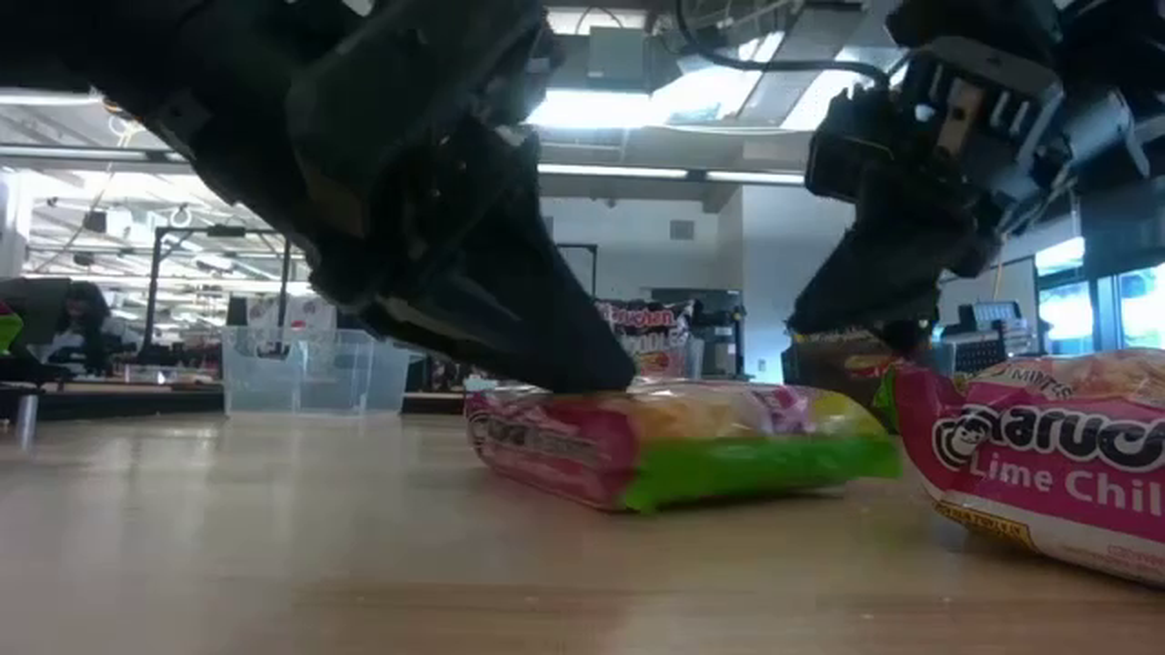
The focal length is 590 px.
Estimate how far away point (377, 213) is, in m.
0.106
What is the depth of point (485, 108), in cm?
21.1
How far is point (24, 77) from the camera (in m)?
0.182
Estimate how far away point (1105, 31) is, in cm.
30.3
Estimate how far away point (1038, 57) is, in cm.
29.5
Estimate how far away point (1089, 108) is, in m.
0.298
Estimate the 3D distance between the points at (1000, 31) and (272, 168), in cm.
34.0
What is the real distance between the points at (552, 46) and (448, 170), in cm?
3.9
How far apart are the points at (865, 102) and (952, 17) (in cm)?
6.2
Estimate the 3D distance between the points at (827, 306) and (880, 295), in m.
0.040
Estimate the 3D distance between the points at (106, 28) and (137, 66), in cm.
1.1
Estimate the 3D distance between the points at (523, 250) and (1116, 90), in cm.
33.3
